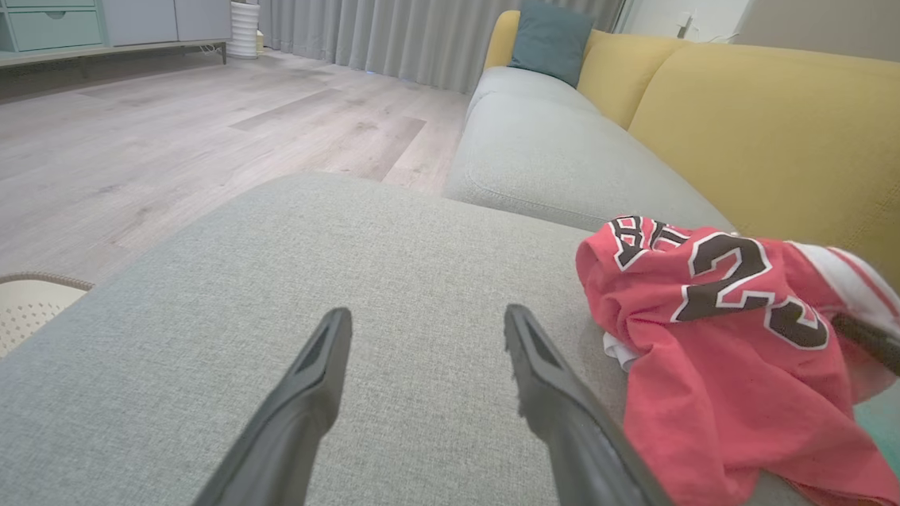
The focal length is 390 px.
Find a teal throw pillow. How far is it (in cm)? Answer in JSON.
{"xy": [554, 30], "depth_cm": 234.6}
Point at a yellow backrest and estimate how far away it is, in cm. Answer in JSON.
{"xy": [791, 129], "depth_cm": 69.9}
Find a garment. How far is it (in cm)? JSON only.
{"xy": [713, 300], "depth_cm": 20.3}
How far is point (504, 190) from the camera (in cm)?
65.7
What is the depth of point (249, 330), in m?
0.25
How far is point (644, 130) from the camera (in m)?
1.34
